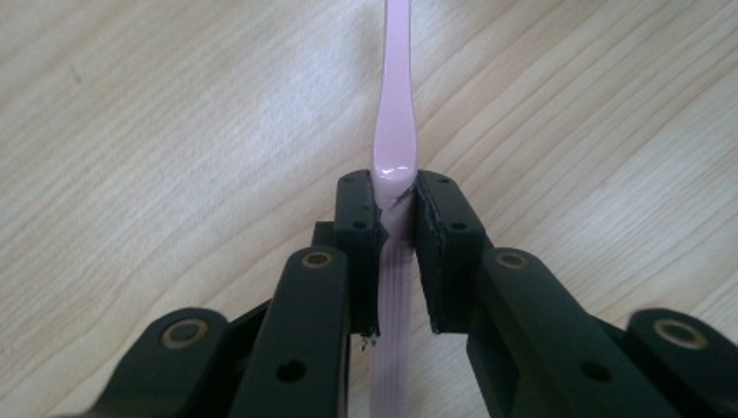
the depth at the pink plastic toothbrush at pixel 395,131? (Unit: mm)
95
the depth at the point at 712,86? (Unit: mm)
151
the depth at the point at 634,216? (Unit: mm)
153
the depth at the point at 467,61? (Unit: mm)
144
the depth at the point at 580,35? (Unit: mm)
145
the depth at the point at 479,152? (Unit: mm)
147
